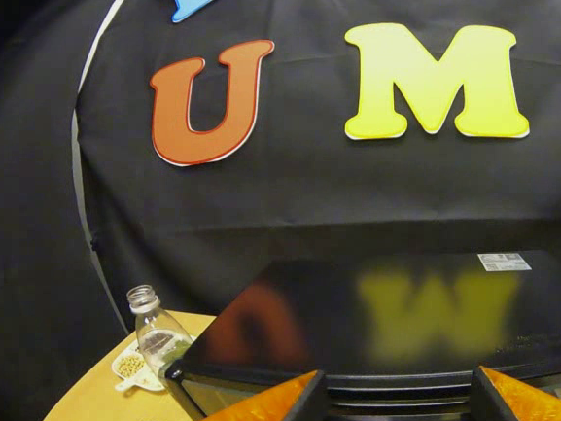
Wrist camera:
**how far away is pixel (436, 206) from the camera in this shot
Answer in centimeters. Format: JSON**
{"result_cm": 47.3}

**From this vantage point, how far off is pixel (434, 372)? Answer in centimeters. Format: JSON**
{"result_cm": 11.9}

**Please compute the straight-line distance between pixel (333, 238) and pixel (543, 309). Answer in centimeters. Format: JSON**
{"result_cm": 41.2}

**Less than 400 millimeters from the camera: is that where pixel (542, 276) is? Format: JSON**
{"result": true}

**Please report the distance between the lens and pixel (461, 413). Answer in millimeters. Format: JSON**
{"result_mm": 102}

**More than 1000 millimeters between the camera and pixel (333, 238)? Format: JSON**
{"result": false}

